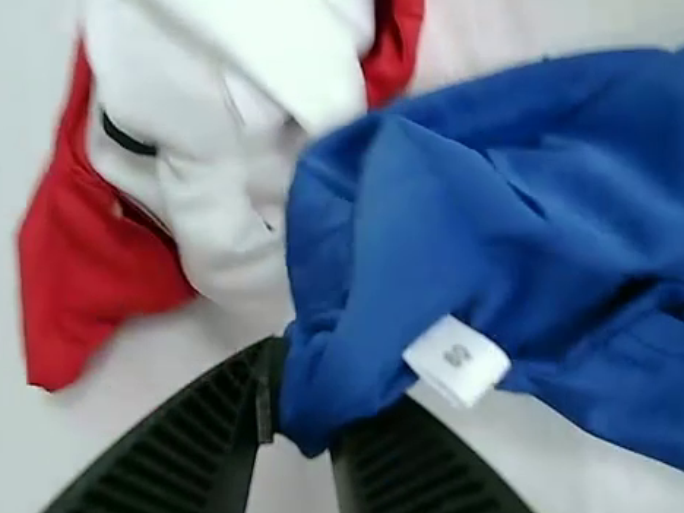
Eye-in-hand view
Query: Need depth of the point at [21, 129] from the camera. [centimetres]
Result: Around 33 cm.
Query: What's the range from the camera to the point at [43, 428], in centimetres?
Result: Around 34 cm.
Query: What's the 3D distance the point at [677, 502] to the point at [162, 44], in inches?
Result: Around 9 in.
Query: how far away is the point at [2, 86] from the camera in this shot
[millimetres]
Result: Around 333 mm.
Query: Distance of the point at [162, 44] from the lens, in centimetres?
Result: Around 22 cm.
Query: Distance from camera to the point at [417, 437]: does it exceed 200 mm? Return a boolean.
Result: False
